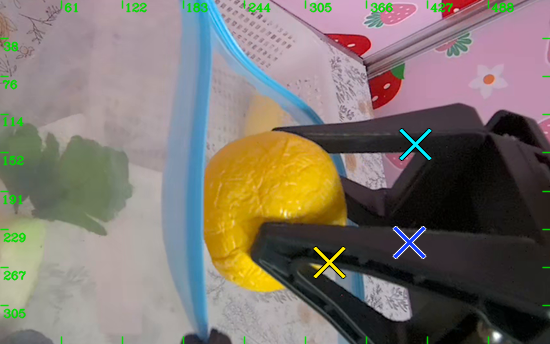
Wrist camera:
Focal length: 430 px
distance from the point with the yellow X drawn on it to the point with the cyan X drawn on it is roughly 0.061 m
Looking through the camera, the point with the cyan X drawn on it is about 0.176 m away.
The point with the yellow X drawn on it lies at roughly 0.143 m from the camera.
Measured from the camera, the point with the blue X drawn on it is 0.138 m away.
